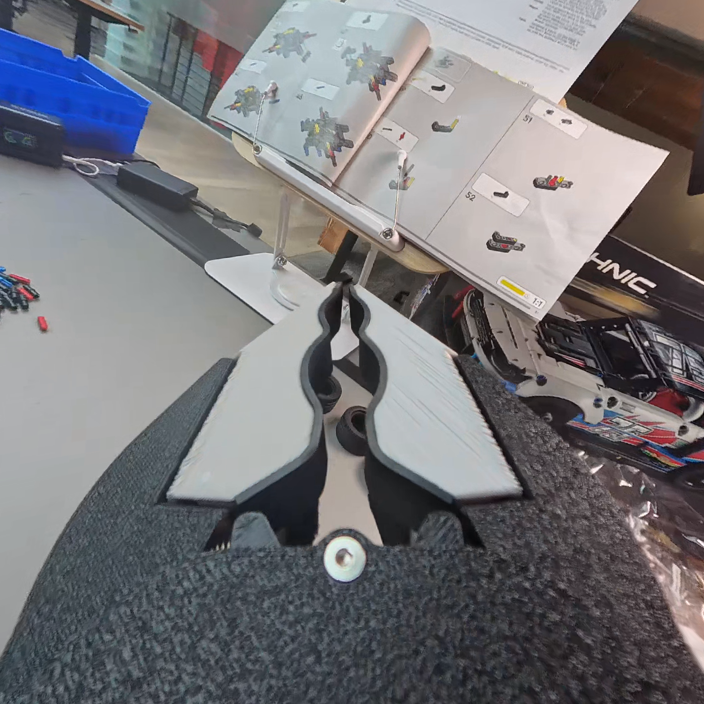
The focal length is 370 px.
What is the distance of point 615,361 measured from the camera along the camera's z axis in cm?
39.2

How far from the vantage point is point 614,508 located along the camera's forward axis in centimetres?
6.5

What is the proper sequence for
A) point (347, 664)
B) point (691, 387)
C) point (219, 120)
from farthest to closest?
1. point (219, 120)
2. point (691, 387)
3. point (347, 664)

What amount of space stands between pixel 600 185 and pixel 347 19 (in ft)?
1.12

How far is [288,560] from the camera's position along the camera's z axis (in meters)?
0.05

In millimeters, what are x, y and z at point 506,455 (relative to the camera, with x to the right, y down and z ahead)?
(30, 19, 73)

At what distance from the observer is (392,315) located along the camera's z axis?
11.2 centimetres

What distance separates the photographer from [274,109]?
0.42 meters

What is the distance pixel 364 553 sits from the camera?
5.5 centimetres

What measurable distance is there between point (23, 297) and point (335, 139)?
32.5cm

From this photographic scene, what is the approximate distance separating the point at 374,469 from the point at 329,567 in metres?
0.02

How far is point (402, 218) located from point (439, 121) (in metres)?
0.11

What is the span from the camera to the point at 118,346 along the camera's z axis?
315mm

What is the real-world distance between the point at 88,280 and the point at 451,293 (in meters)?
0.41

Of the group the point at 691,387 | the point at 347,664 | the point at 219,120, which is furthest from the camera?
the point at 219,120

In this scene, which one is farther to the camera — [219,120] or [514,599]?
[219,120]

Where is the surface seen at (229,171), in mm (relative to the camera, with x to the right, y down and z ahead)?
(-1153, -1714, 3283)

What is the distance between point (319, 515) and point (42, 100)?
0.69 m

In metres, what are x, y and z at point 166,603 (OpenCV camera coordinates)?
(-0.024, 0.032, 0.050)

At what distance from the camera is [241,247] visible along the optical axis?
0.57m

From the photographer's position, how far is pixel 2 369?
0.838 ft
